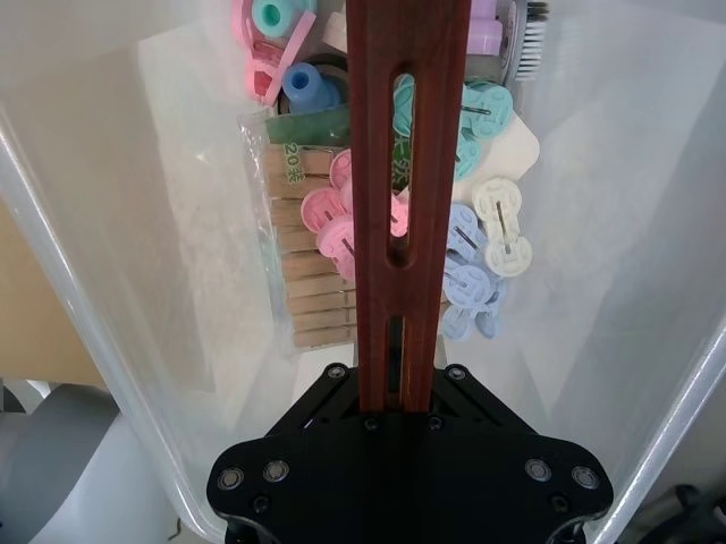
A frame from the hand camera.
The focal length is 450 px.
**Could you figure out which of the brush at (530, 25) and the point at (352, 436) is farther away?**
brush at (530, 25)

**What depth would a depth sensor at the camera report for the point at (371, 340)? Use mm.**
115

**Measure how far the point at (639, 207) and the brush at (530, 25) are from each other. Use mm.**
131

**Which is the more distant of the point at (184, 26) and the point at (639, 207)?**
point at (639, 207)

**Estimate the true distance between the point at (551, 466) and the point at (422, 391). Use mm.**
37

